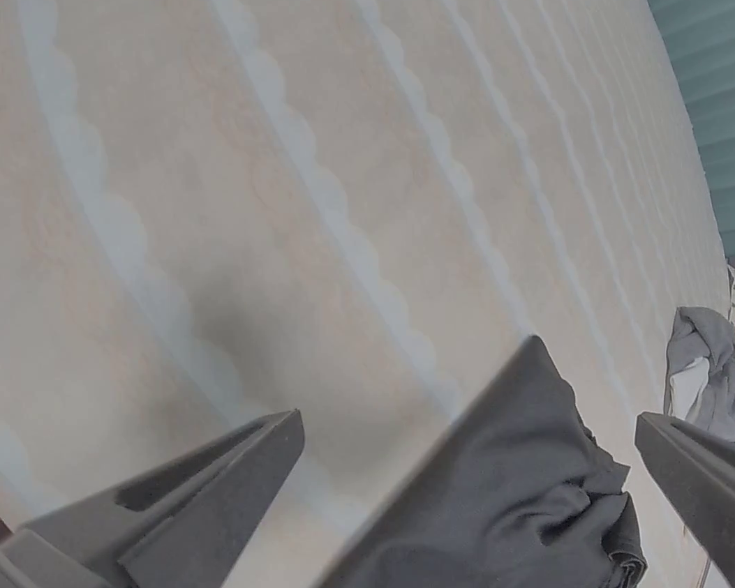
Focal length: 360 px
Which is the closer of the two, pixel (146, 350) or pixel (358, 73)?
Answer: Pixel (146, 350)
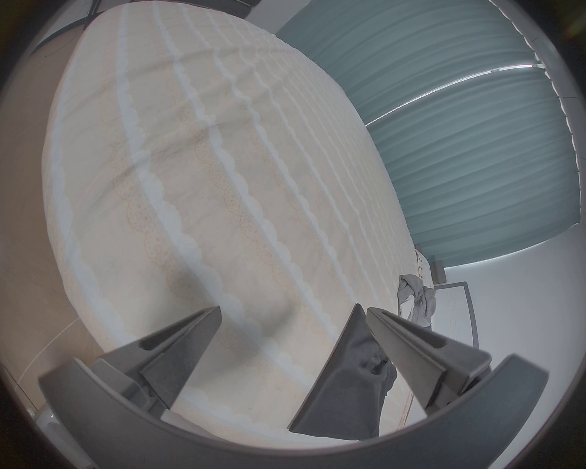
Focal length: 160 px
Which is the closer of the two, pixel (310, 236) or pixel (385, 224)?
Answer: Pixel (310, 236)
